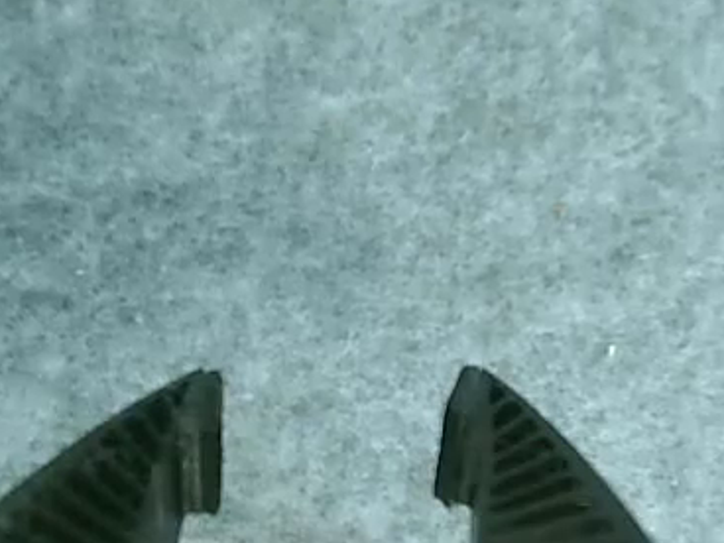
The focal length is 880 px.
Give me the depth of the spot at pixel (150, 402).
11.3 centimeters.

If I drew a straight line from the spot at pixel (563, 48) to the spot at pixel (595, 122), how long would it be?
1.3 centimeters.

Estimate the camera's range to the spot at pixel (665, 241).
14.7 centimeters.

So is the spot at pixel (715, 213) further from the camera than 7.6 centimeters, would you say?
Yes.

